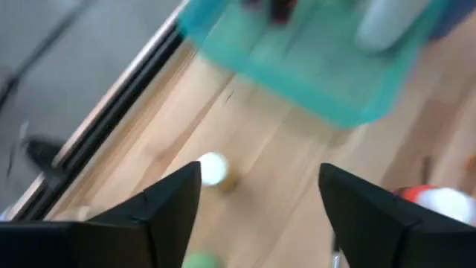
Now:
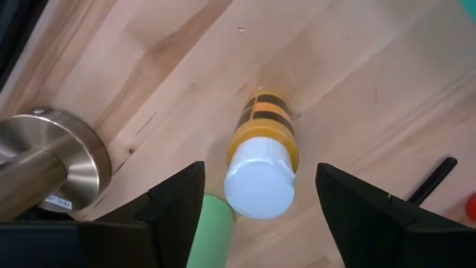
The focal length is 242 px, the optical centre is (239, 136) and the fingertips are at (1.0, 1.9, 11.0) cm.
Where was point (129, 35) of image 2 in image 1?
[145, 152]
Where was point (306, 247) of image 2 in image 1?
out of view
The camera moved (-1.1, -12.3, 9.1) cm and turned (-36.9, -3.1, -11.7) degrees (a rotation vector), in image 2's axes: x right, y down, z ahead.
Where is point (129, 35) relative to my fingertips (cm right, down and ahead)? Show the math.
Match in image 1: (145, 152)
Lens distortion: small
Without the rotation = (145, 152) rotated by (36.9, 3.1, 11.7) degrees = (158, -44)
Shift in y = -44 - 35 = -79 px
Pixels from centre = -44 - 136 = -180 px
Depth = (focal length · move down - pixels from centre · move ahead) / shift = (242 · (-12.3) - (-180) · 9.1) / (-79) = (-2976.6 - (-1638)) / (-79) = -1338.6 / (-79) = 16.9 cm
Right of the camera = (x - centre x) · depth / focal length = (129 - 239) · 16.9 / 242 = -7.7 cm
Down from the camera = (y - centre y) · depth / focal length = (35 - 136) · 16.9 / 242 = -7.1 cm
Offset = (right, down, depth) - fingertips = (-7.7, -7.1, 16.9) - (1.0, 1.9, 11.0) = (-8.7, -9.0, 5.9) cm
Is that point where the fingertips would close? no
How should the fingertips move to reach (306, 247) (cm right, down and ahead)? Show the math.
Match in image 1: out of view, so can't triangulate
Depth by eye ≈ 22.6 cm
Right of the camera = (x - centre x) · depth / focal length = (306 - 239) · 22.6 / 242 = 6.3 cm
Down from the camera = (y - centre y) · depth / focal length = (247 - 136) · 22.6 / 242 = 10.4 cm
Offset = (right, down, depth) - fingertips = (6.3, 10.4, 22.6) - (1.0, 1.9, 11.0) = (5.3, 8.5, 11.6) cm
Is that point where the fingertips would close? no
